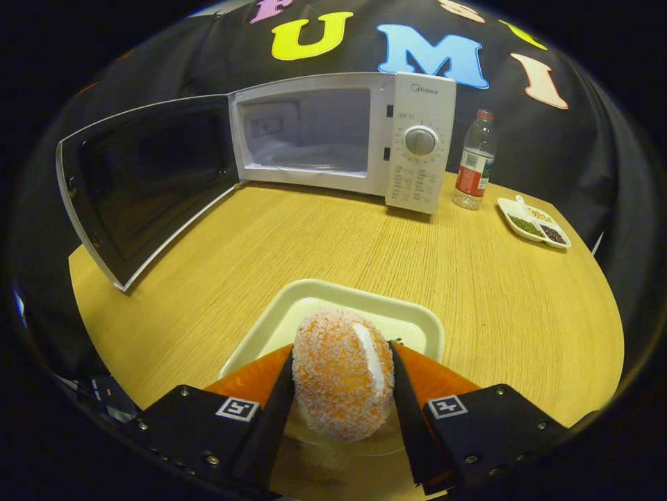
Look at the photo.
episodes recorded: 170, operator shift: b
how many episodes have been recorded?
170 episodes

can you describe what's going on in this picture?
a gripper is holding a round, orange-brown bun-like item with a white speckled coating above a pale dish on a wood-look table. behind it there's a white microwave, a plastic bottle and a small divided dish with bits of food. colorful letters are stuck on the dark backdrop.

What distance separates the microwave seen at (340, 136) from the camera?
Approximately 33.9cm

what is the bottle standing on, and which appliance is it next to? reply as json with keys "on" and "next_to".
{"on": "table", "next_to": "microwave"}

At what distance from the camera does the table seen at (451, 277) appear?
Approximately 22.4cm

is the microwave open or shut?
the microwave is open.

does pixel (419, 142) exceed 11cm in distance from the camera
Yep

